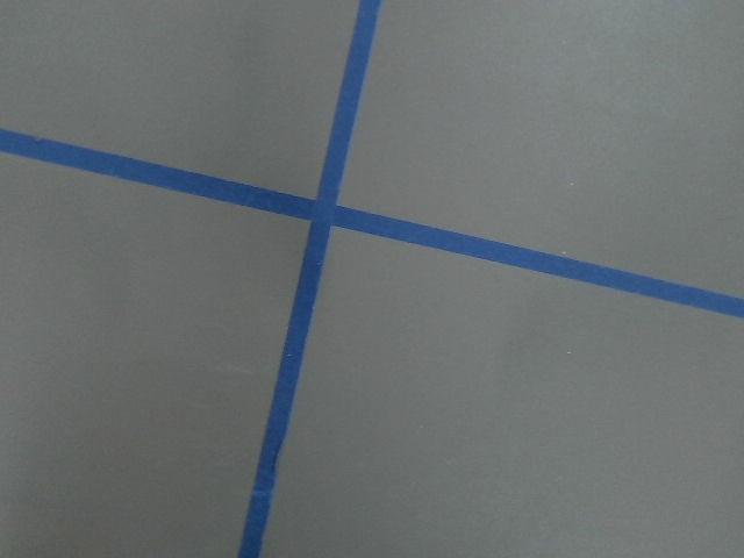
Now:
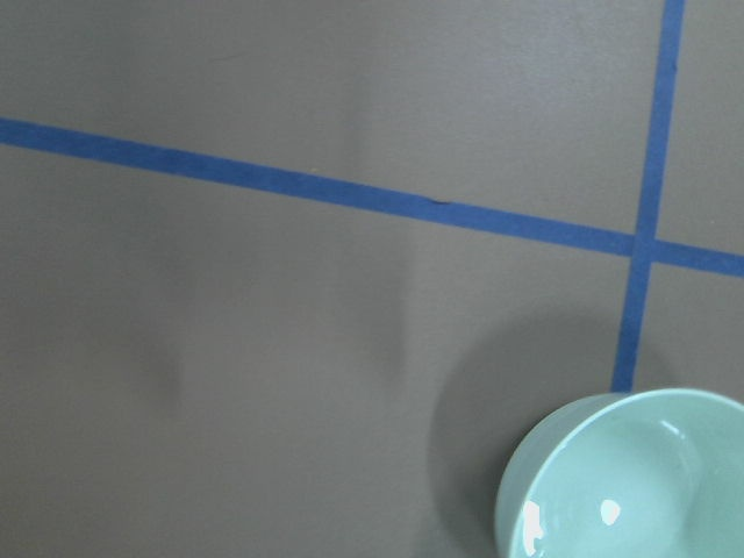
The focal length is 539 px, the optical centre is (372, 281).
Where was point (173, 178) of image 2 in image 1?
[698, 310]
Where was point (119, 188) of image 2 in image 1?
[661, 317]
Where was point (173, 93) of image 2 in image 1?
[700, 246]
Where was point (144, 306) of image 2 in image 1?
[674, 405]
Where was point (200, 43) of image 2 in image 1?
[719, 209]
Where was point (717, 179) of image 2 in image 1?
out of view
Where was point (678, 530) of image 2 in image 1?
out of view
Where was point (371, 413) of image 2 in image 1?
out of view
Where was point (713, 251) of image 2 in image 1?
out of view
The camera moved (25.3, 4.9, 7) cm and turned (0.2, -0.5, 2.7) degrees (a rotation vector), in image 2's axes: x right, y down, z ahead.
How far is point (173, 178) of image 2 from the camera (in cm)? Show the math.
Same point in image 1: (698, 310)
Lens distortion: small
Corrected for the turn = (698, 310) rotated by (-0.2, 0.5, -2.7) degrees = (706, 296)
Parallax in x = 706 - 173 = 533 px
Pixels from centre = 706 - 372 = 334 px
Depth = (focal length × move right - pixels from centre × move ahead) / parallax = (539 × 25.3 - 334 × 7) / 533 = (13636.7 - 2338) / 533 = 11298.7 / 533 = 21.2 cm
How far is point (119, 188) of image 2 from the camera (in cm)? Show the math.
Same point in image 1: (661, 317)
Lens distortion: small
Corrected for the turn = (661, 317) rotated by (-0.2, 0.5, -2.7) degrees = (669, 305)
Parallax in x = 669 - 119 = 550 px
Pixels from centre = 669 - 372 = 297 px
Depth = (focal length × move right - pixels from centre × move ahead) / parallax = (539 × 25.3 - 297 × 7) / 550 = (13636.7 - 2079) / 550 = 11557.7 / 550 = 21.0 cm
